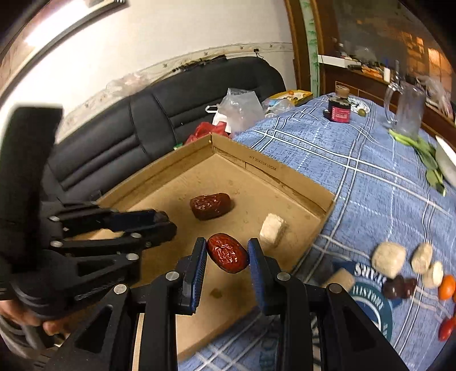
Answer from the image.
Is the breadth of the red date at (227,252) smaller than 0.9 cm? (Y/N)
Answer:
N.
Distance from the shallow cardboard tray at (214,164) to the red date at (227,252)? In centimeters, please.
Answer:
That's roughly 18.0 cm.
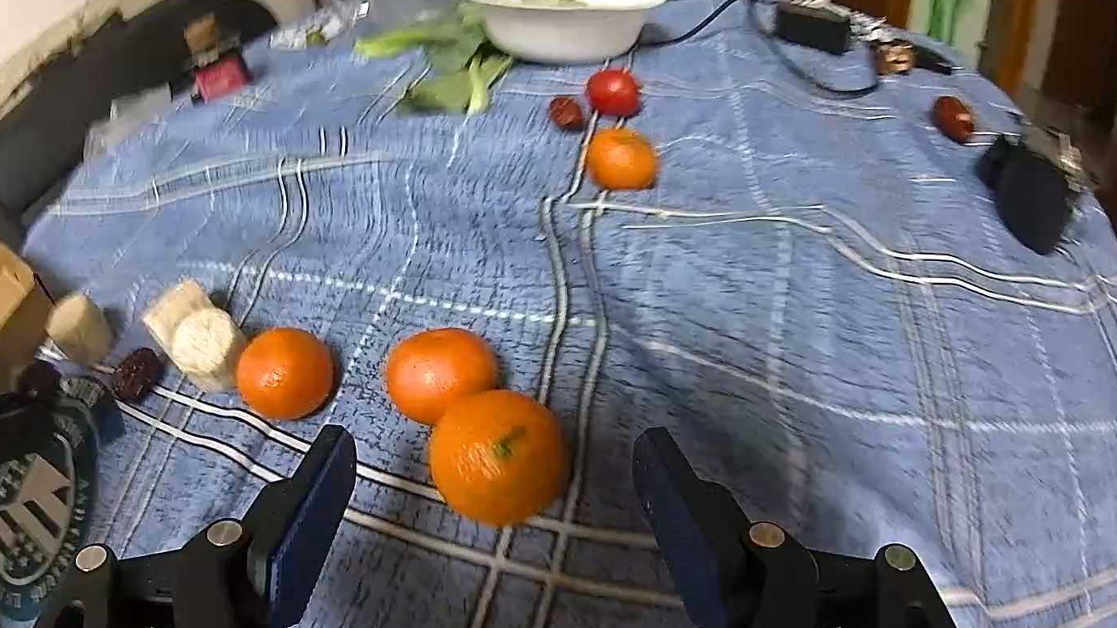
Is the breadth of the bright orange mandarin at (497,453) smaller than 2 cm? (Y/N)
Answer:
N.
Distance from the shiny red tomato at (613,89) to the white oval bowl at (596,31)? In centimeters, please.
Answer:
That's roughly 6.6 cm.
